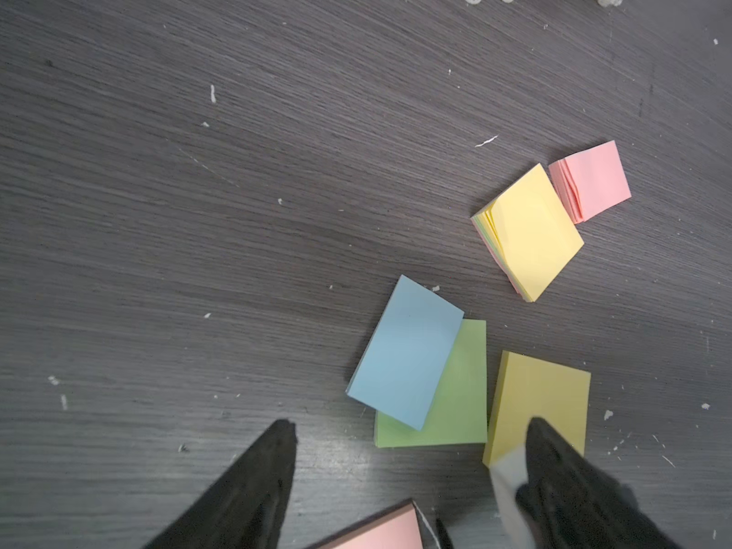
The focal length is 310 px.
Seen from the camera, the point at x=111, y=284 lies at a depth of 17.3 centimetres.
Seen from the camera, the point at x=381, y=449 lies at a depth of 19.8 centimetres.
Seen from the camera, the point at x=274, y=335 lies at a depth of 18.8 centimetres.
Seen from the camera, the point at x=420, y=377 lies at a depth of 19.0 centimetres.
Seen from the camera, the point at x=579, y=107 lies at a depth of 24.8 centimetres.
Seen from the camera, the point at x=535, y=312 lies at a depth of 22.9 centimetres.
